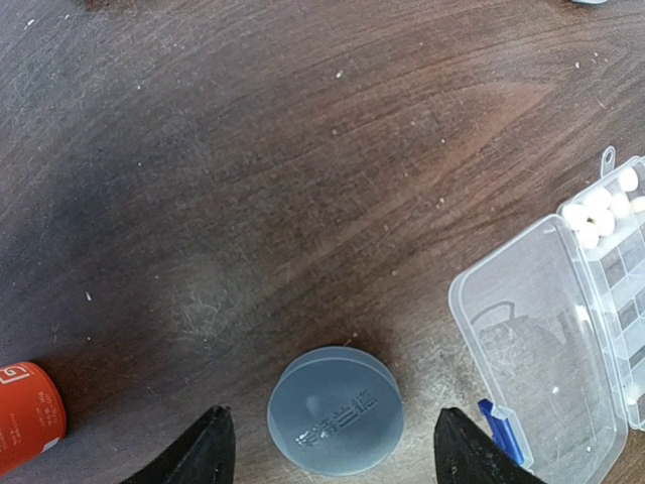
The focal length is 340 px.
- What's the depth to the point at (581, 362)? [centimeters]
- Around 12.5 centimeters
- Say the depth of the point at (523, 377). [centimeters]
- Around 12.7 centimeters
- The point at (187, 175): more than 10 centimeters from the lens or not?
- Yes
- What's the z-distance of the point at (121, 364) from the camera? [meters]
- Around 0.137 meters
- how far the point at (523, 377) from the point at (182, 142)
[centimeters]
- Around 18.6 centimeters
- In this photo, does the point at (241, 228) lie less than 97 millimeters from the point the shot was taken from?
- No
